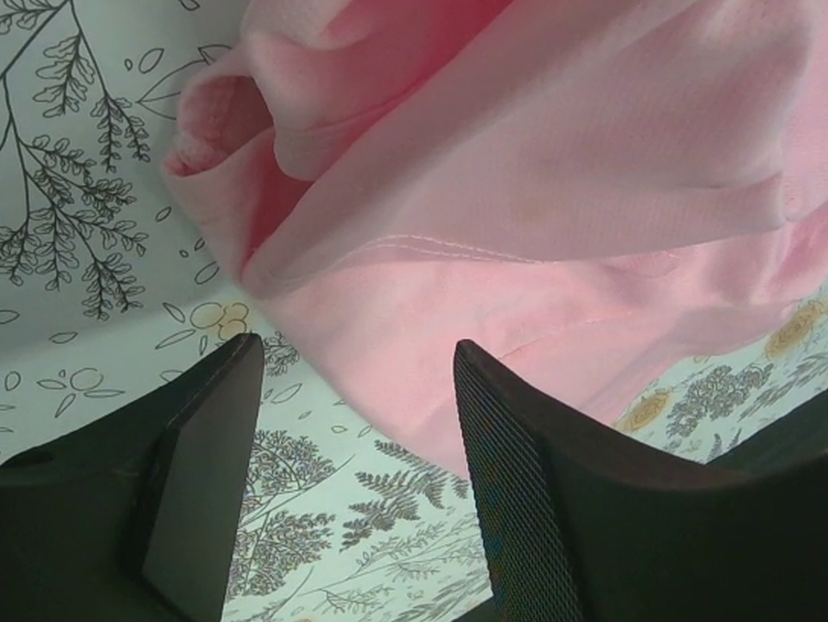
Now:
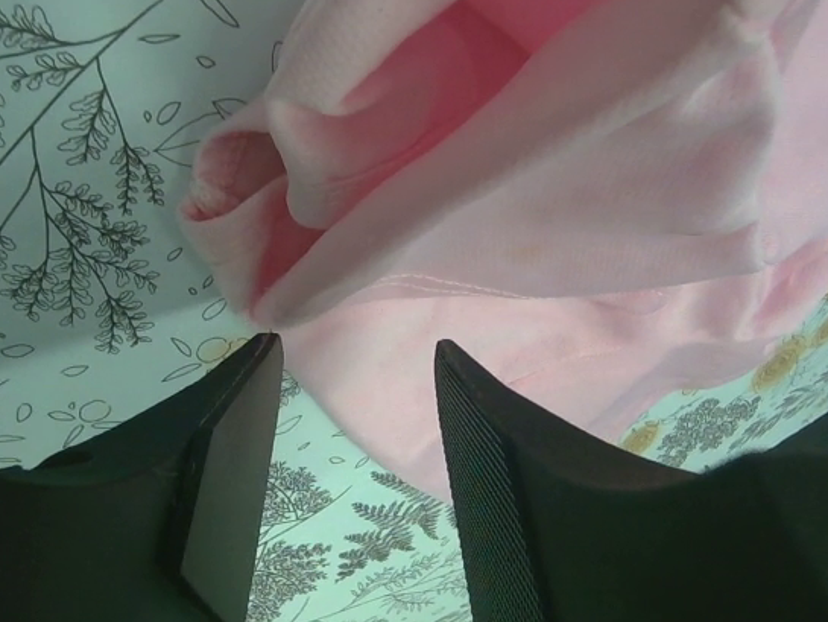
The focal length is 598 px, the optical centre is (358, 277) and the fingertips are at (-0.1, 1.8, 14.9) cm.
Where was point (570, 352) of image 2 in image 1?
[578, 317]
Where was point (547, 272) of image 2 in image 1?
[553, 233]
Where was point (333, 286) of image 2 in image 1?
[329, 244]
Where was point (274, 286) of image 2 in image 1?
[263, 245]
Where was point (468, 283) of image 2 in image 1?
[470, 245]
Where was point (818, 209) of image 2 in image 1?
out of view
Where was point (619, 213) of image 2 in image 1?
[635, 164]
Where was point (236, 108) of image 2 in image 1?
[221, 54]
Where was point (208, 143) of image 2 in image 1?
[192, 91]
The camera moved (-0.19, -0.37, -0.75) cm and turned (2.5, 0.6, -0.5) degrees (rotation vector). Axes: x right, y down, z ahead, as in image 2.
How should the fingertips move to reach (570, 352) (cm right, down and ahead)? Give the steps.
Same point in image 1: (578, 317)
Lens distortion: small
With the camera's turn undone = (578, 317) rotated by (-2.5, -0.6, 0.5) degrees = (571, 345)
Parallax in y = 345 − 352 = -7 px, too small to triangulate
Estimated depth ≈ 23.3 cm
Right of the camera = (x − centre x) × depth / focal length = (570 − 358) × 23.3 / 598 = 8.3 cm
Down from the camera = (y − centre y) × depth / focal length = (352 − 277) × 23.3 / 598 = 2.9 cm
Offset = (right, down, depth) − fingertips = (8.3, 2.9, 23.3) − (-0.1, 1.8, 14.9) = (8.4, 1.1, 8.4) cm
Between the fingers? no
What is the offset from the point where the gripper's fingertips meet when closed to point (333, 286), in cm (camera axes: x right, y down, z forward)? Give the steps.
Same point in image 1: (329, 244)
Lens distortion: small
With the camera's turn undone = (329, 244) rotated by (-2.5, -0.6, 0.5) degrees = (323, 270)
Parallax in y = 270 − 286 = -16 px
Pixels from centre = 270 − 277 = -7 px
Depth = (focal length × move down − pixels from centre × move ahead) / parallax = (598 × (-0.37) − (-7) × (-0.75)) / (-16) = (-221.26 − 5.25) / (-16) = -226.51 / (-16) = 14.2 cm
Right of the camera = (x − centre x) × depth / focal length = (333 − 358) × 14.2 / 598 = -0.6 cm
Down from the camera = (y − centre y) × depth / focal length = (286 − 277) × 14.2 / 598 = 0.2 cm
Offset = (right, down, depth) − fingertips = (-0.6, 0.2, 14.2) − (-0.1, 1.8, 14.9) = (-0.5, -1.6, -0.7) cm
Between the fingers? maybe
